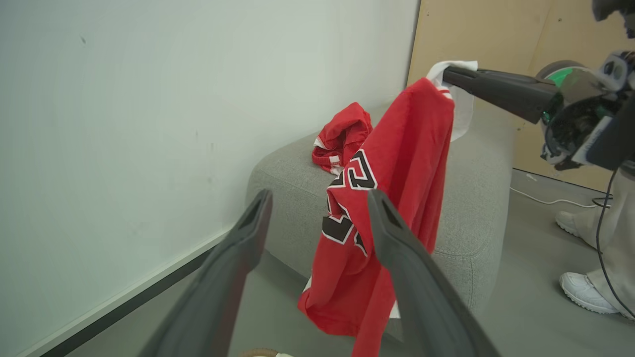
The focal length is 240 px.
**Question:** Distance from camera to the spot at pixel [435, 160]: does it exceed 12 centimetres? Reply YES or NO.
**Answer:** YES

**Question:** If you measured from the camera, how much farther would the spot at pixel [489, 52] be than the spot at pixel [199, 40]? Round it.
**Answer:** 66 centimetres

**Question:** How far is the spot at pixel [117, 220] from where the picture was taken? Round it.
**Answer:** 49 centimetres

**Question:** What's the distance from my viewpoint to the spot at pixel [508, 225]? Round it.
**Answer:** 92 centimetres

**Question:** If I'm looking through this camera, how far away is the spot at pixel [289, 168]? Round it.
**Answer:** 55 centimetres

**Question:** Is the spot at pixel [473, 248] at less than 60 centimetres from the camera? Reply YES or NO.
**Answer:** YES

